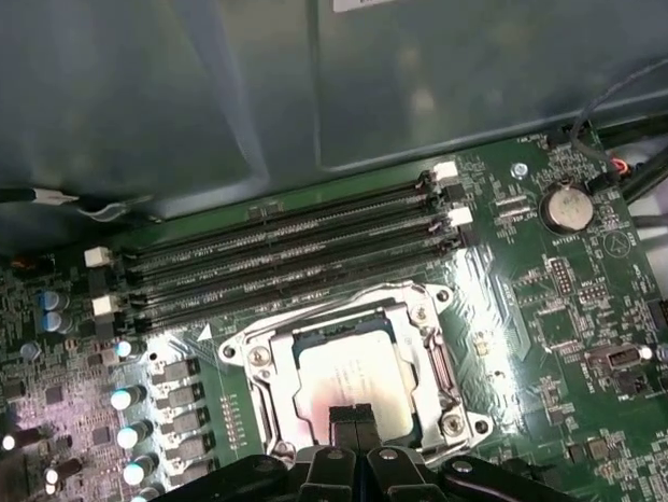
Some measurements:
- Find the depth of the spot at (548,490).
(a) 0.044 meters (b) 0.095 meters (c) 0.021 meters
- b
- For this image, is the camera closer to the spot at (147,67) or not, when compared with the cpu at (347,384)?
(a) No (b) Yes
- b
- Estimate the distance from the camera to the spot at (613,424).
(a) 0.179 meters (b) 0.282 meters
- a
- Kindly provide the distance between the cpu at (347,384) and the motherboard at (567,306).
(a) 0.352 meters (b) 0.190 meters (c) 0.651 meters (d) 0.103 meters
- d
